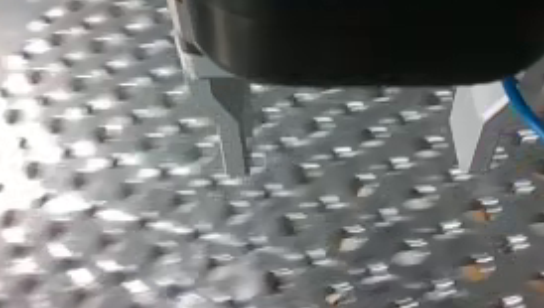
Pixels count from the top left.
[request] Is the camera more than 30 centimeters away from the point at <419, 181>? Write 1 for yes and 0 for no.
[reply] 0
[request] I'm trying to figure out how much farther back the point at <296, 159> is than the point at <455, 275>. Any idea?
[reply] 3.0 centimeters.
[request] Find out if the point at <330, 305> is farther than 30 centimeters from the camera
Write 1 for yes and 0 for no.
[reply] 0
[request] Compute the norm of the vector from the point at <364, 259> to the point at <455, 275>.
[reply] 2.9 centimeters.
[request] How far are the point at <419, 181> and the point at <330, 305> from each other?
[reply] 5.1 centimeters.
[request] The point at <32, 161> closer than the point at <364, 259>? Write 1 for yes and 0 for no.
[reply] 0
